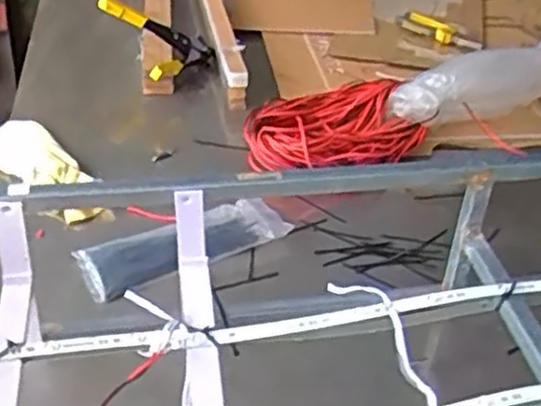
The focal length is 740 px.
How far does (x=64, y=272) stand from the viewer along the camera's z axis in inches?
37.21

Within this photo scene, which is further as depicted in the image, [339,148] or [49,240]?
[339,148]

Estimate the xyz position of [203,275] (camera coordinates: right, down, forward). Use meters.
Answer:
(-0.073, 0.078, 0.797)

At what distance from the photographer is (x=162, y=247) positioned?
965mm

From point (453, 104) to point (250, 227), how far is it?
44.3cm

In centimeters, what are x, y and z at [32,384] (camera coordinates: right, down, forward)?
(-24.9, 19.0, 77.6)

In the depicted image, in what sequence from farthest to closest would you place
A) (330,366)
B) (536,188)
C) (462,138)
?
(462,138)
(536,188)
(330,366)

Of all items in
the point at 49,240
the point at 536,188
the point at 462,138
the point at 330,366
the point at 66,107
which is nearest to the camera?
the point at 330,366

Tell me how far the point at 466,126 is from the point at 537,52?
0.179 m

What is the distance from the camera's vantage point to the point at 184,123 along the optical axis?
1362 millimetres

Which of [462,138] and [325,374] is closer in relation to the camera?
[325,374]

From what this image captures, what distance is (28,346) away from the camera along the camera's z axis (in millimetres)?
691

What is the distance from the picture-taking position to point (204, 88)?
4.655 feet

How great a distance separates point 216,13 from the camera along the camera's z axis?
5.034 ft

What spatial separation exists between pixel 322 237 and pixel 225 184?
0.996ft

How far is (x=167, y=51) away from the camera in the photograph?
1.429 meters

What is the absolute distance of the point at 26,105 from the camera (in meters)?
1.488

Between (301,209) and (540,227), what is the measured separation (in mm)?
398

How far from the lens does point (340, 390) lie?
0.792m

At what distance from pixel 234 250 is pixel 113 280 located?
0.165 metres

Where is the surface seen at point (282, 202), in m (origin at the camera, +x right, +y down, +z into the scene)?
(0.018, -0.001, 1.090)

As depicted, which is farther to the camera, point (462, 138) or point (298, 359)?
point (462, 138)

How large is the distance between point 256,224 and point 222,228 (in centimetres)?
4.7
